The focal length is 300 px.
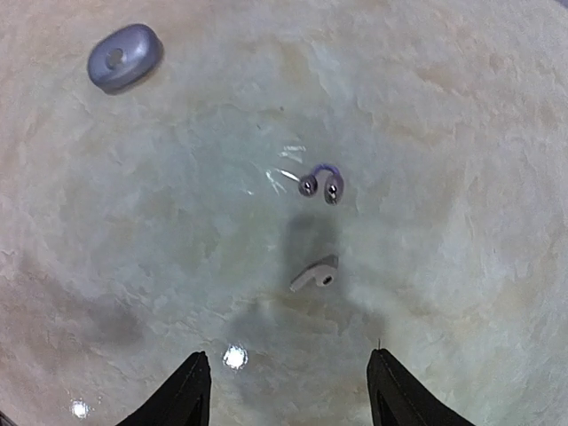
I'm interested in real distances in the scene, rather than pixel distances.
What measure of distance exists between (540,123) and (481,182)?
94 mm

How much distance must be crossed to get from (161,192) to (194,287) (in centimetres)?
7.4

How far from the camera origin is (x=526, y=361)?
0.20 metres

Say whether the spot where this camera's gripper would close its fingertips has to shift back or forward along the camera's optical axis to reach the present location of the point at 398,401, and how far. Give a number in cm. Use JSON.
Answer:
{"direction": "back", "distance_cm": 2.8}

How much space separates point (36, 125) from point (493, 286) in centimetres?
43.2

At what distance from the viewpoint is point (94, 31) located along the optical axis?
0.21m

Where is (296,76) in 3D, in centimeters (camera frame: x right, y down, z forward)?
(0.8, -9.7, 20.3)

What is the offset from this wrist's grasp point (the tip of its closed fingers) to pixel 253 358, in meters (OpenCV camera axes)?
(-0.025, 0.057, 0.115)

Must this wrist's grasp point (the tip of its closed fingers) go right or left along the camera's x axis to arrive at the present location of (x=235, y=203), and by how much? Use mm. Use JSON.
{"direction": "left", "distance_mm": 35}

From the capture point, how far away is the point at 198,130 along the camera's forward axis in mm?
207

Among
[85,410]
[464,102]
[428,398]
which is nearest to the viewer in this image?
[428,398]

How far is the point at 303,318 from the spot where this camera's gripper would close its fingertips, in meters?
0.12

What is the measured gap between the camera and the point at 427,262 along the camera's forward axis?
20.1 cm

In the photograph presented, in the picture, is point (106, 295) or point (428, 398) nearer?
point (428, 398)

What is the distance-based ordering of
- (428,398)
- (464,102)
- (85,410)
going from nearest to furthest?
(428,398) → (464,102) → (85,410)

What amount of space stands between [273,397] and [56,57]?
0.37 meters

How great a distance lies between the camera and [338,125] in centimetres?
20.3

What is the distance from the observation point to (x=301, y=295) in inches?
8.10

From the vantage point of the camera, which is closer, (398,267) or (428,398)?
(428,398)

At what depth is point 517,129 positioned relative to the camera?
7.69 inches

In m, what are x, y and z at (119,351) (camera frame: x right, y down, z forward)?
(-0.142, 0.119, 0.214)

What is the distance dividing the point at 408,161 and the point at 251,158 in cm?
11.1

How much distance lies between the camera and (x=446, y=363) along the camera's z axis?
201mm

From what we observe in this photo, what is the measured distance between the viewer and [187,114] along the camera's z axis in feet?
0.68

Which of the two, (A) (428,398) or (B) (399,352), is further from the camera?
(B) (399,352)

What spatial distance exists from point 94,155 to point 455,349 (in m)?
0.33

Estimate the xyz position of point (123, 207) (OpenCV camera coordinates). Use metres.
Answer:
(-0.124, -0.004, 0.211)
